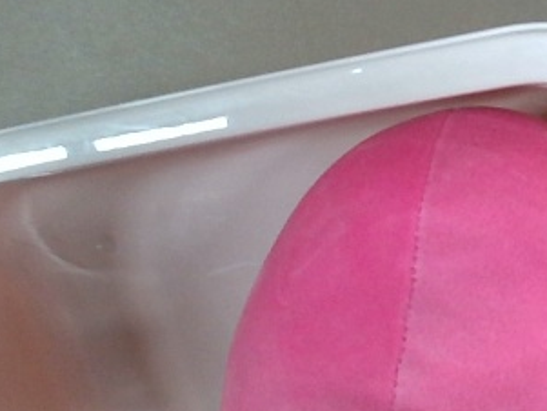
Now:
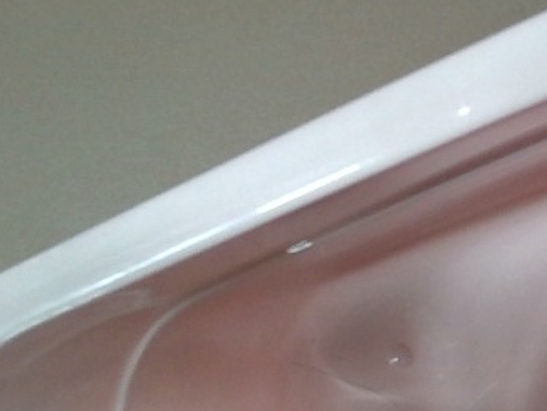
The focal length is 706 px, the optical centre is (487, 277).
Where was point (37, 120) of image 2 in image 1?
out of view
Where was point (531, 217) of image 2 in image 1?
[209, 159]
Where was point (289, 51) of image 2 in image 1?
out of view
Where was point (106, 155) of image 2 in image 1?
out of view
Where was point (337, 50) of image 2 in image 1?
out of view
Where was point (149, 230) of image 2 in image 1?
out of view
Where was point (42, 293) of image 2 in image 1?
out of view
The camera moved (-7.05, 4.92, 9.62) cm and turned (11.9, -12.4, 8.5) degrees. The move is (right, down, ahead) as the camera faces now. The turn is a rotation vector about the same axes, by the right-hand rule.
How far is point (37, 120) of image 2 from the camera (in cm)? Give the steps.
Match in image 1: out of view, so can't triangulate
Estimated depth ≈ 27.9 cm
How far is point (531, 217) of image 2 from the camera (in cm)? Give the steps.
Match in image 1: (209, 159)
Lens distortion: small
With the camera's turn undone = (209, 159) rotated by (-11.9, 12.4, -8.5) degrees = (373, 338)
Parallax in x = 373 - 531 = -158 px
Pixels from centre = 373 - 487 = -114 px
Depth = (focal length × move right - pixels from centre × move ahead) / parallax = (706 × (-7.05) - (-114) × 9.62) / (-158) = (-4977.3 - (-1096.68)) / (-158) = -3880.62 / (-158) = 24.6 cm
